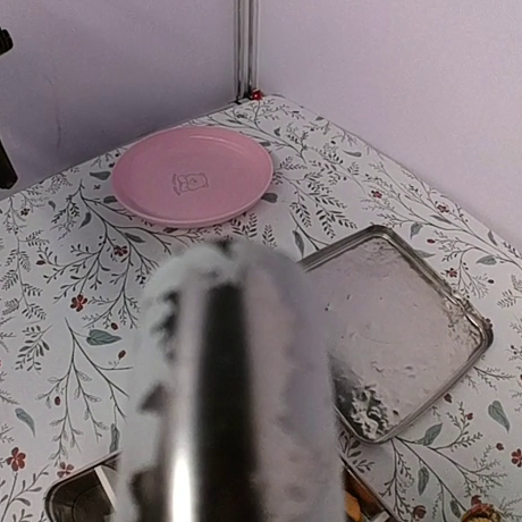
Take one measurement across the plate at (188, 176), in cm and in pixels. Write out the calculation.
True size ≈ 19.4 cm
Edge pixels: (112, 177), (270, 177)
Apparent size = 270 - 112 = 158 px
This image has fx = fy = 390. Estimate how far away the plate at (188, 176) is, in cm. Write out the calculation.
Distance from the camera = focal length · true size / apparent size = 390 · 19.4 / 158 = 47.9 cm
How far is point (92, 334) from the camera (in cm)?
33.6
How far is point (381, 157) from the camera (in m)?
0.52
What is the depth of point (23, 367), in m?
0.31
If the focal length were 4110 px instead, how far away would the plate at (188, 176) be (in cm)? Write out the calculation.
Distance from the camera = focal length · true size / apparent size = 4110 · 19.4 / 158 = 504.6 cm
